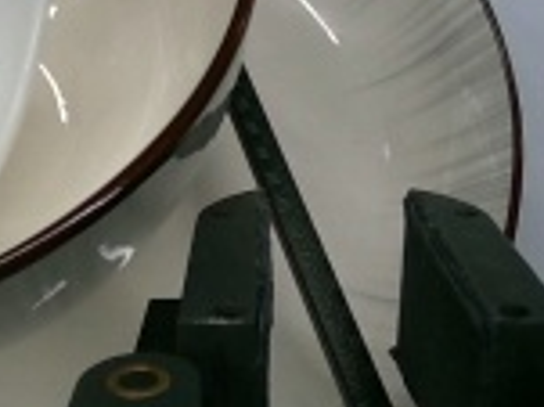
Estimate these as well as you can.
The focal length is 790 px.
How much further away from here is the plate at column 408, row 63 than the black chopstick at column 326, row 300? 6.8 cm
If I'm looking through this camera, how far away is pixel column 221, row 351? 7.3 cm
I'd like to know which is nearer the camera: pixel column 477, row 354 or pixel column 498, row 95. pixel column 477, row 354
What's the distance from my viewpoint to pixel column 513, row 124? 14.3 cm
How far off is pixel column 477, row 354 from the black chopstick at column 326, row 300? 2.7 cm
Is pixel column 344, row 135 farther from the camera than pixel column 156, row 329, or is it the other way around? pixel column 344, row 135
